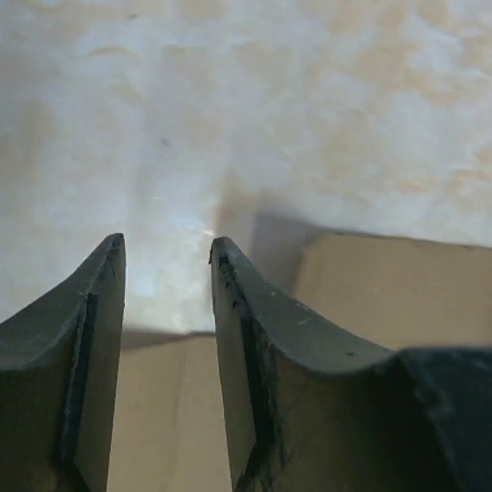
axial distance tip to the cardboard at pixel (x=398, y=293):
5.9 cm
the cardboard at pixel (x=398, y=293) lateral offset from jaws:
right 13.0 cm
